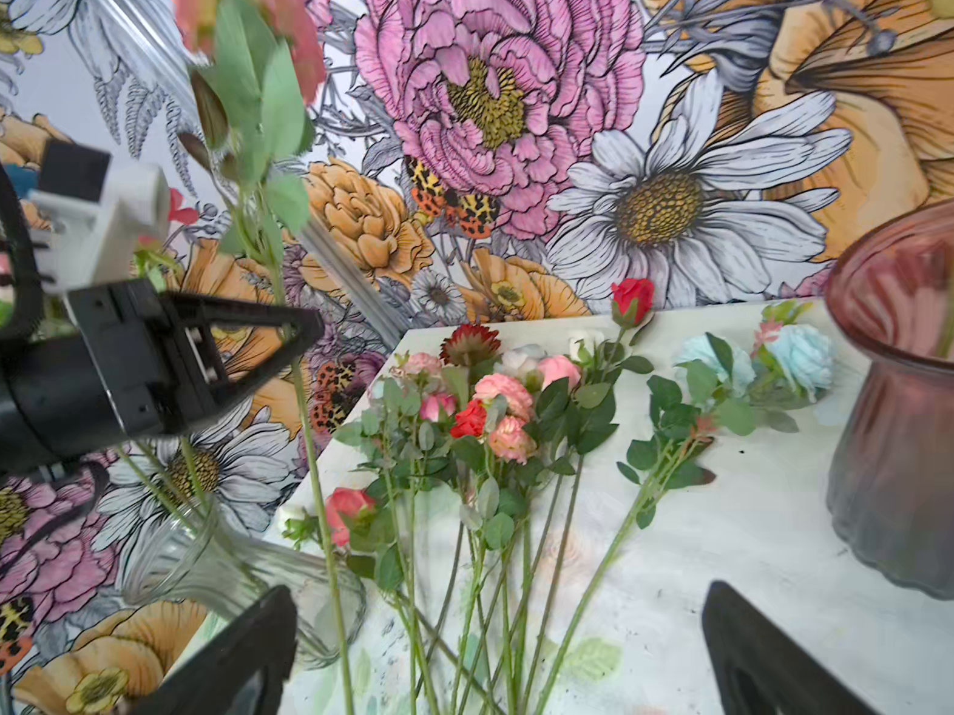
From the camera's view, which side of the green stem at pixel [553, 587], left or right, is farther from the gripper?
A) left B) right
B
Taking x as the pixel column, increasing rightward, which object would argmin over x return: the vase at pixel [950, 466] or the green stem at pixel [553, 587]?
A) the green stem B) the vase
A
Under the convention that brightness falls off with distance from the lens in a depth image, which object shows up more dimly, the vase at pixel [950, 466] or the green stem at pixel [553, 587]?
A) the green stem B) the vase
A
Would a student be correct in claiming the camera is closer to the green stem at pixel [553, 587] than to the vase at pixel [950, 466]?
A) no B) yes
A
